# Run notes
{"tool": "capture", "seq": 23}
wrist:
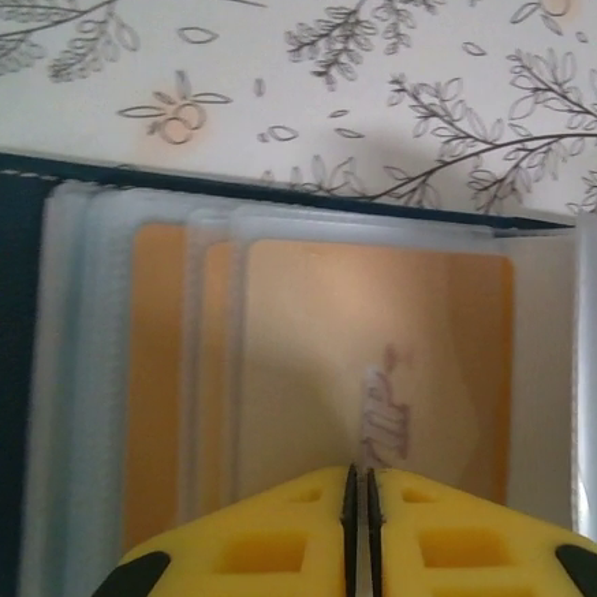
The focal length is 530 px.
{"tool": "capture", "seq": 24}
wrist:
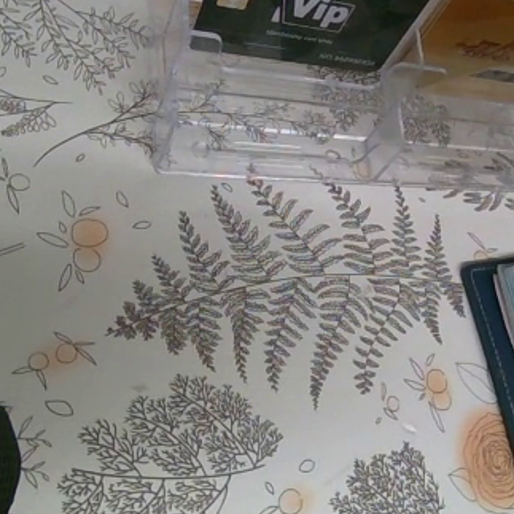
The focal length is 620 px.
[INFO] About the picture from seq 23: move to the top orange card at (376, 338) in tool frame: Right: 0.00 meters; up: 0.02 meters; forward: 0.02 meters
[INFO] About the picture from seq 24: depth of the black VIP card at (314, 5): 0.23 meters
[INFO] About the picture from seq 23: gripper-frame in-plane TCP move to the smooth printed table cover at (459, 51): Right: 0.02 meters; up: 0.07 meters
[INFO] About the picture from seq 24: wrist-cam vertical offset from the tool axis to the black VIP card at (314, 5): Up: 0.04 meters
